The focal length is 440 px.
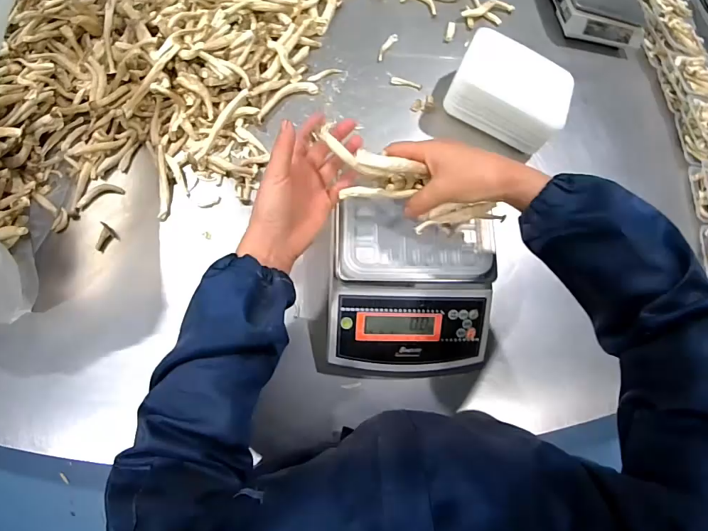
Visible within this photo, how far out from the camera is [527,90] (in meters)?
0.54

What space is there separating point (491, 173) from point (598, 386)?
38.4 centimetres

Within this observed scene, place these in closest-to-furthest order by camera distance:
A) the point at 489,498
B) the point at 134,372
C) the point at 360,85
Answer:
1. the point at 489,498
2. the point at 134,372
3. the point at 360,85

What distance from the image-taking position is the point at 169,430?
317 millimetres

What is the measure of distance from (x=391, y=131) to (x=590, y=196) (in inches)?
14.09

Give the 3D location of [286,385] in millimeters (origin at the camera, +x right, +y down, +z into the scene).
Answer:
(-87, 155, 544)

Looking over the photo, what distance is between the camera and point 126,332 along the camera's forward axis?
20.73 inches

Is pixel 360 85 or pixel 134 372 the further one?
pixel 360 85

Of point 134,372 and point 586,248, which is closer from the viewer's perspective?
point 586,248

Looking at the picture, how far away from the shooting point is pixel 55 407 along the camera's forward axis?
492 millimetres

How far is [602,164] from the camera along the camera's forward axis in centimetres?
65.1

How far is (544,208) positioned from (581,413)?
36.5 cm

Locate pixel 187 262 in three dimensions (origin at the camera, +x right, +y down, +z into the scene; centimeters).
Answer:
(-21.8, -0.3, 54.5)

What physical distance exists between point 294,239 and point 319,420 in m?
0.25

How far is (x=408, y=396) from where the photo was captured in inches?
21.00

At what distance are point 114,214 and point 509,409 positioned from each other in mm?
606

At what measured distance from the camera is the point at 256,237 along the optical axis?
0.38m

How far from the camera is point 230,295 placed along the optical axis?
344mm

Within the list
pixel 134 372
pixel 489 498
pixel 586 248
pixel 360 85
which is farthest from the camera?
pixel 360 85

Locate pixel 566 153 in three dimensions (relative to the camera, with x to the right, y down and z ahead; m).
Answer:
(0.354, -0.184, 0.651)

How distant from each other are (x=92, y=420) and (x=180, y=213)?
1.043 ft

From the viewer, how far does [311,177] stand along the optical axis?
1.399ft

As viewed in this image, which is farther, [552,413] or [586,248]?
[552,413]
